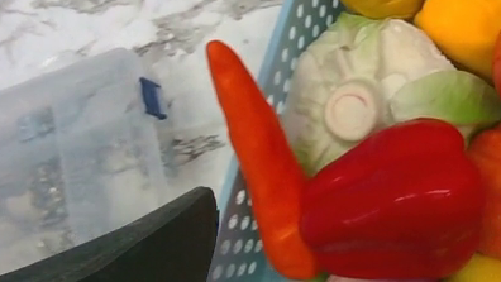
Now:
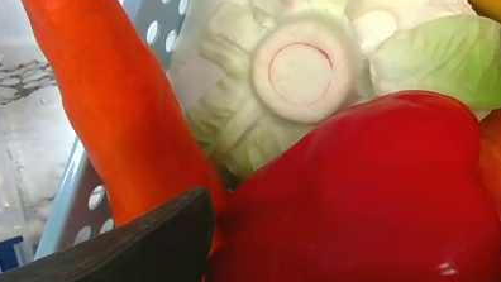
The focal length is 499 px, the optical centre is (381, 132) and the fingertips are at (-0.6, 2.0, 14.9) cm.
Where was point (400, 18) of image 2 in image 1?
[408, 76]
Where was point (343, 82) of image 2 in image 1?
[373, 114]
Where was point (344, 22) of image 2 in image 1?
[374, 81]
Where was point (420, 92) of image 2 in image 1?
[420, 118]
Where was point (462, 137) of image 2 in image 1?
[446, 138]
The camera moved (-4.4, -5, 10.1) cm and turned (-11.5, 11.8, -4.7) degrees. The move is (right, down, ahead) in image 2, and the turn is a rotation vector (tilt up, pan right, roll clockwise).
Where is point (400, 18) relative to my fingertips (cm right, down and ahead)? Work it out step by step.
Same point in image 1: (408, 76)
Lens distortion: small
Without the rotation = (408, 76) rotated by (11.5, -11.8, 4.7) degrees = (312, -32)
Parallax in x = 312 − 400 = -88 px
Pixels from centre = 312 − 381 = -69 px
Depth = (focal length × move right − pixels from centre × move ahead) / parallax = (499 × (-4.4) − (-69) × 10.1) / (-88) = (-2195.6 − (-696.9)) / (-88) = -1498.7 / (-88) = 17.0 cm
Right of the camera = (x − centre x) × depth / focal length = (400 − 381) × 17.0 / 499 = 0.6 cm
Down from the camera = (y − centre y) × depth / focal length = (18 − 132) × 17.0 / 499 = -3.9 cm
Offset = (right, down, depth) − fingertips = (0.6, -3.9, 17.0) − (-0.6, 2.0, 14.9) = (1.2, -5.9, 2.1) cm
Would the fingertips close on that exact spot? no
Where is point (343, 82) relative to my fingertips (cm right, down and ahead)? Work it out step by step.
Same point in image 1: (373, 114)
Lens distortion: small
Without the rotation = (373, 114) rotated by (11.5, -11.8, 4.7) degrees = (272, 5)
Parallax in y = 5 − 82 = -77 px
Pixels from centre = 5 − 132 = -127 px
Depth = (focal length × move down − pixels from centre × move ahead) / parallax = (499 × (-5) − (-127) × 10.1) / (-77) = (-2495 − (-1282.7)) / (-77) = -1212.3 / (-77) = 15.7 cm
Right of the camera = (x − centre x) × depth / focal length = (343 − 381) × 15.7 / 499 = -1.2 cm
Down from the camera = (y − centre y) × depth / focal length = (82 − 132) × 15.7 / 499 = -1.6 cm
Offset = (right, down, depth) − fingertips = (-1.2, -1.6, 15.7) − (-0.6, 2.0, 14.9) = (-0.6, -3.6, 0.8) cm
Would the fingertips close on that exact spot? no
